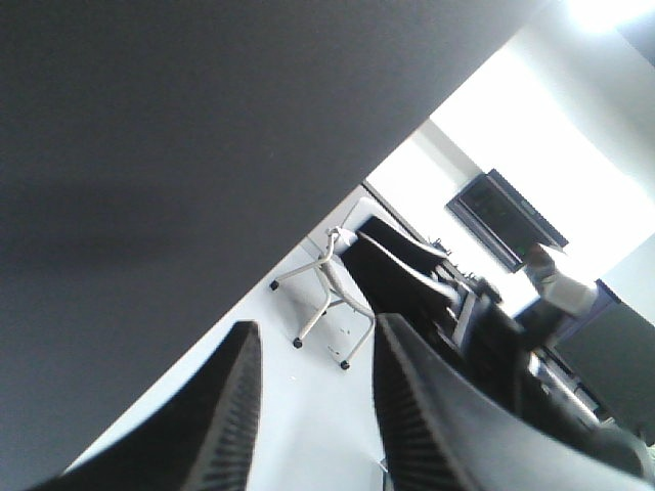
how far away is the point at column 87, row 219 from the point at column 217, row 120
a. 98 mm
b. 211 mm
c. 458 mm
=> a
how far away is the point at column 33, row 241 from the point at column 317, row 159
a. 465 mm
b. 261 mm
c. 147 mm
=> b
how far away is the point at column 301, row 388 from the point at column 485, row 307
a. 3546 mm
b. 1828 mm
=> b
what is distance of the point at column 87, row 219 to the camera
a. 417 mm
b. 281 mm
=> b
Tell me which of the point at column 217, row 120 and the point at column 301, row 388 sits nearer to the lens.
a. the point at column 217, row 120
b. the point at column 301, row 388
=> a
What's the camera's distance to the point at column 317, row 159?
a. 465 mm
b. 668 mm
=> a
In this photo, does the point at column 325, row 456 lie less than 1200 mm from the point the shot was taken from?
a. No
b. Yes
=> a
Compute the depth of the point at column 33, row 241 in camera coordinates.
a. 261 mm
b. 379 mm
=> a
